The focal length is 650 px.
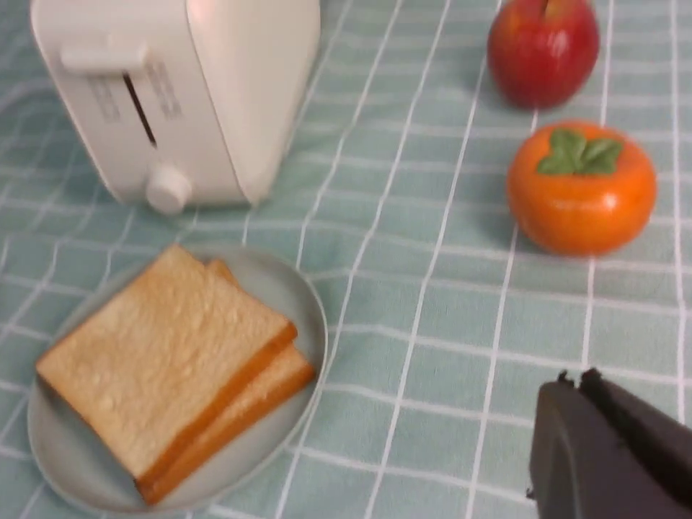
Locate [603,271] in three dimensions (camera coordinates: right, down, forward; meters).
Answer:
(0.159, 0.007, 0.412)

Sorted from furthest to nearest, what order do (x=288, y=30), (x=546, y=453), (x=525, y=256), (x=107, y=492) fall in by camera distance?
(x=288, y=30) > (x=525, y=256) > (x=107, y=492) > (x=546, y=453)

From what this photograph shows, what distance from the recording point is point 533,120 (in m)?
0.51

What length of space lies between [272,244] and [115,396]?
6.26 inches

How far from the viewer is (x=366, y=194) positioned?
1.625 ft

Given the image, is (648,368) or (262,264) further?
(262,264)

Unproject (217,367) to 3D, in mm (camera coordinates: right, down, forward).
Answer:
(-73, 61, 368)

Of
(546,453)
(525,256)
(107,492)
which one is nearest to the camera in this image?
(546,453)

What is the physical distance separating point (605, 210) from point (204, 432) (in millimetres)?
259

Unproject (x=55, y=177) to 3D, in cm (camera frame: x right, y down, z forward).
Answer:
(-26.3, -7.4, 58.6)

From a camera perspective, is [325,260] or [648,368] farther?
[325,260]

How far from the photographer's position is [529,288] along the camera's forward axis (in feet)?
1.35

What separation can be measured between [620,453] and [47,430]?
0.38 meters

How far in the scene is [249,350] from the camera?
371mm

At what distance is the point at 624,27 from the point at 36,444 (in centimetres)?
54.9

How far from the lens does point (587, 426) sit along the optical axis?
95 mm

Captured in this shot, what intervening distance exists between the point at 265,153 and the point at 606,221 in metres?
0.23

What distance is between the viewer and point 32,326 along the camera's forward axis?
1.533ft

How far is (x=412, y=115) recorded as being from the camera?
546mm

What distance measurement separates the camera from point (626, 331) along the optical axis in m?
0.38

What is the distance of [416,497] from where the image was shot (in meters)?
0.34

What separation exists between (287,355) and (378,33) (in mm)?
372

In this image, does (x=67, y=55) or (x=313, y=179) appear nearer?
(x=67, y=55)
